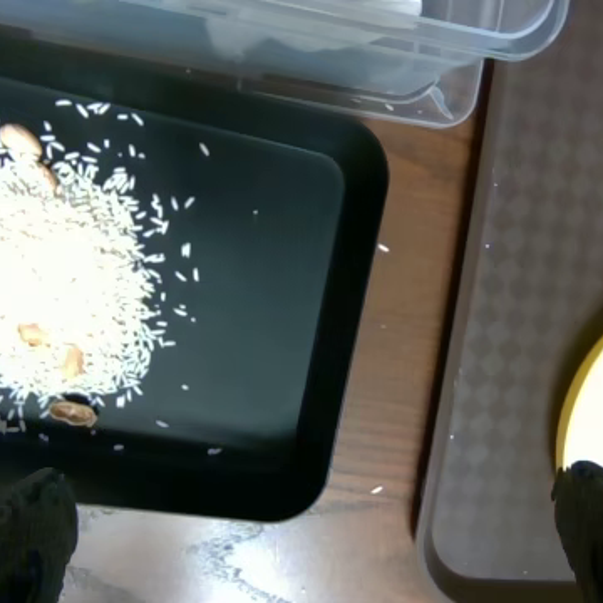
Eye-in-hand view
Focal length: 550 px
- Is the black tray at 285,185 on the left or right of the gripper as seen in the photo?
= left
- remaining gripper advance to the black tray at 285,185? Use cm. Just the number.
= 20.0
